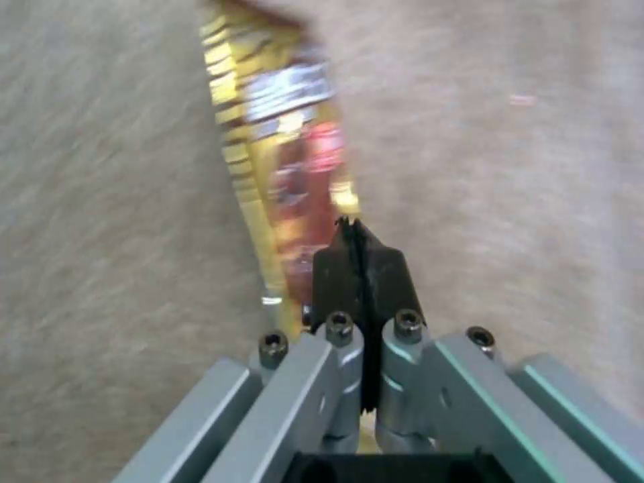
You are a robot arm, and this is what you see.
Prompt: How far back from the lens is point 13,118? Answer in cm. A rough figure will do. Tell me briefly.
Response: Maybe 15 cm.

Prompt: What's the z-distance of the flat dark-and-gold wrapper from the camera? Answer in cm. A rough figure will do. Tell me briefly. If something is missing from the image, reply "not visible".
Response: Roughly 17 cm from the viewpoint.

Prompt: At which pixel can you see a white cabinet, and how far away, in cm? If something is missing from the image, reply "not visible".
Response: not visible

